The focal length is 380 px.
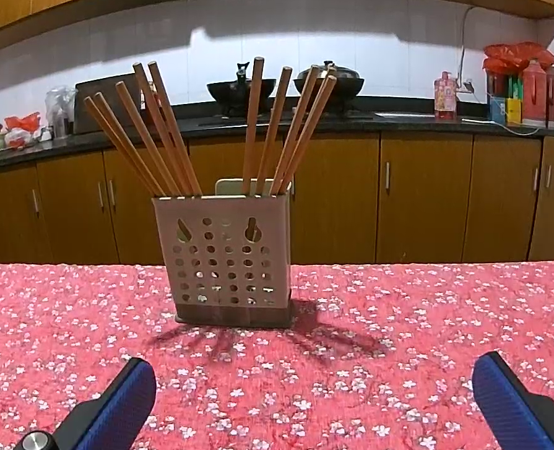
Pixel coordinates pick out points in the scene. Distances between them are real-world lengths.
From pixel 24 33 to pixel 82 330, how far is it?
7.157 ft

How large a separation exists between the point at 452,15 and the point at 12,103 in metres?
2.632

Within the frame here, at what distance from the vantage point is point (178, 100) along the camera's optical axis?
6.238 ft

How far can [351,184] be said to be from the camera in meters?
1.469

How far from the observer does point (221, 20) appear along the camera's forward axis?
1.778 meters

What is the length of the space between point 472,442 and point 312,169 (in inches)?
50.94

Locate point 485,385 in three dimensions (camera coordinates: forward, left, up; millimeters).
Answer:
(92, -60, -47)

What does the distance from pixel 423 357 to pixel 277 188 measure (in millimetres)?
204

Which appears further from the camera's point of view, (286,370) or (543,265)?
(543,265)

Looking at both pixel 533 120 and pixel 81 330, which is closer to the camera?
pixel 81 330

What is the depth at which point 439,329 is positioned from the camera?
0.358 meters

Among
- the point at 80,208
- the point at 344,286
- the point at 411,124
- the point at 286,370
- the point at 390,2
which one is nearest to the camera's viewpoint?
the point at 286,370

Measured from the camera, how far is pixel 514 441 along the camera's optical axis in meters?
0.070

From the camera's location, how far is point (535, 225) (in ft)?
4.918

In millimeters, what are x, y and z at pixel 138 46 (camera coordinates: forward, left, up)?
(1815, 762, 968)

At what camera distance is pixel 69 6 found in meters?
1.475

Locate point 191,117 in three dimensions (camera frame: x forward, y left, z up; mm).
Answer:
(1914, 451, 559)

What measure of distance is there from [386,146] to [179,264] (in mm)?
1217

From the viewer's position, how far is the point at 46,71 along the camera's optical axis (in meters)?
1.840

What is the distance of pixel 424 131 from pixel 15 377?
1483 millimetres

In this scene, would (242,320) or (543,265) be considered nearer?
(242,320)

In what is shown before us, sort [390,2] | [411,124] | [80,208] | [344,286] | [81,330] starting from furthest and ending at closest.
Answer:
[390,2] → [80,208] → [411,124] → [344,286] → [81,330]

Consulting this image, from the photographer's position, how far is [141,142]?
4.725ft
